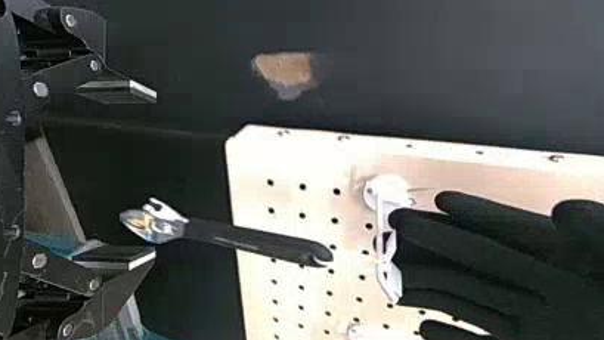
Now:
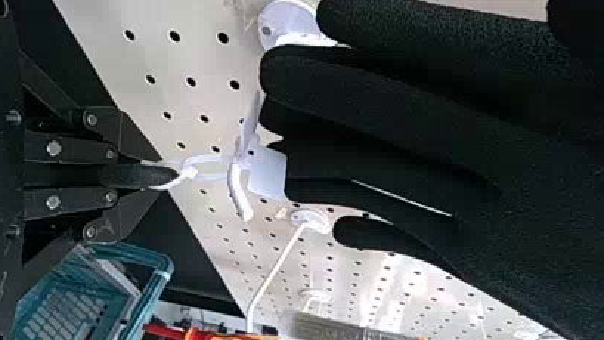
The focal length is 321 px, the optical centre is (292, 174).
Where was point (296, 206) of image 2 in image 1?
[356, 320]
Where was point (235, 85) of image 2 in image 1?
[335, 221]
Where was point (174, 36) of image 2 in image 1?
[302, 187]
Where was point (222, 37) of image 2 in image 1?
[336, 191]
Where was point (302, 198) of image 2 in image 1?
[407, 303]
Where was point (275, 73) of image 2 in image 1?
[412, 226]
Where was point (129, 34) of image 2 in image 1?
[269, 182]
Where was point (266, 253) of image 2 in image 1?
out of view
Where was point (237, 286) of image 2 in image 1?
out of view
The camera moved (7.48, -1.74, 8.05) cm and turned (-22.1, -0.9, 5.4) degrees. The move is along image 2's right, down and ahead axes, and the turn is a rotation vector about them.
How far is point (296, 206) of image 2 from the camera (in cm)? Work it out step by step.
Same point in image 1: (356, 320)
Lens distortion: small
Corrected for the turn = (356, 320) rotated by (22.1, 0.9, -5.4) degrees = (362, 181)
Shift in x = 362 - 296 = 66 px
Pixels from centre = 362 - 292 = 70 px
Depth = (focal length · move right - pixels from centre · move ahead) / shift = (321 · 7.48 - 70 · 8.05) / 66 = (2401.08 - 563.5) / 66 = 1837.58 / 66 = 27.8 cm
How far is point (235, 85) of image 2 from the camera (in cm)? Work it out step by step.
Same point in image 1: (335, 221)
Lens distortion: small
Corrected for the turn = (335, 221) rotated by (22.1, 0.9, -5.4) degrees = (340, 91)
Shift in x = 340 - 235 = 105 px
Pixels from centre = 340 - 292 = 48 px
Depth = (focal length · move right - pixels from centre · move ahead) / shift = (321 · 7.48 - 48 · 8.05) / 105 = (2401.08 - 386.4) / 105 = 2014.68 / 105 = 19.2 cm
